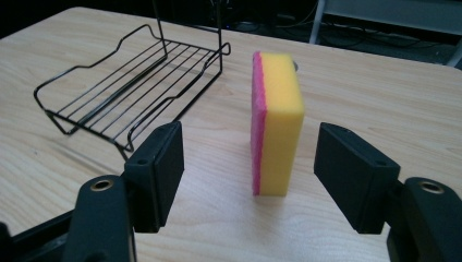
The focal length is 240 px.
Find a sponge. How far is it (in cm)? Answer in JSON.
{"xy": [278, 107], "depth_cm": 14.4}
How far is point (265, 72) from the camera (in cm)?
16.8
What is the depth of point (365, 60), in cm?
36.8
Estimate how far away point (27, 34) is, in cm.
48.7
